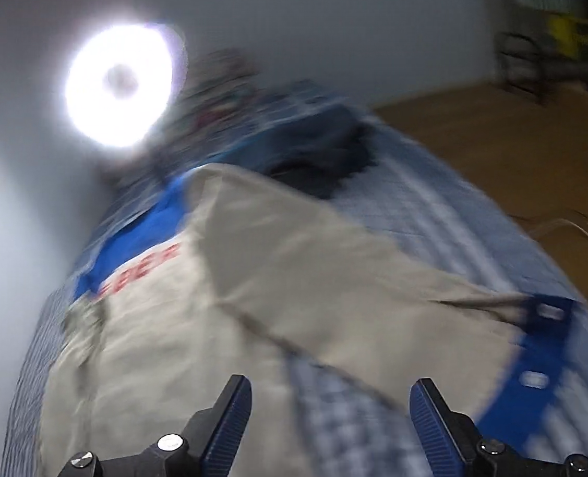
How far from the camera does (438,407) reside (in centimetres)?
7.8

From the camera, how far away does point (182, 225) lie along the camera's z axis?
582 millimetres

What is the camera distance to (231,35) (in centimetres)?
149.1

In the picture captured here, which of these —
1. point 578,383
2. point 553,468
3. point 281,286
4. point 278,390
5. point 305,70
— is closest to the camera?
point 553,468

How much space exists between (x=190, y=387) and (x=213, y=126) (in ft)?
3.60

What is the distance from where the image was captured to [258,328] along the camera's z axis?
31.1cm

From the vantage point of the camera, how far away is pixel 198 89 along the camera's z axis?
3.675 feet

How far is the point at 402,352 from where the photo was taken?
23.6cm

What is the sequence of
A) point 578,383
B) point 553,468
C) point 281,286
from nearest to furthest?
point 553,468 < point 578,383 < point 281,286

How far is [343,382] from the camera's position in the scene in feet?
0.82

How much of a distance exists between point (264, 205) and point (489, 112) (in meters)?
1.51

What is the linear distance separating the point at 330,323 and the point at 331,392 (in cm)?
6.6

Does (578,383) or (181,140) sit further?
(181,140)

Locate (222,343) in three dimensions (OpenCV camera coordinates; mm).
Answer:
(-75, 105, 314)

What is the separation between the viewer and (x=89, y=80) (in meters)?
0.64

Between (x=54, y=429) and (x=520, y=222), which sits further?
(x=520, y=222)

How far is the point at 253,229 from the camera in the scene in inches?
15.06

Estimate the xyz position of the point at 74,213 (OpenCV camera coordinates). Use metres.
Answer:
(-0.826, -0.132, 1.022)

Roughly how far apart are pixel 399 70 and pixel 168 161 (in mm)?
1409

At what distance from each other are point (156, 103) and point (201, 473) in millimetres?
854

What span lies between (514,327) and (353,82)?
5.925 ft

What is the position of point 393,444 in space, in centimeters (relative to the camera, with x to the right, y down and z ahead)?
(7.2, 14.9, 19.2)
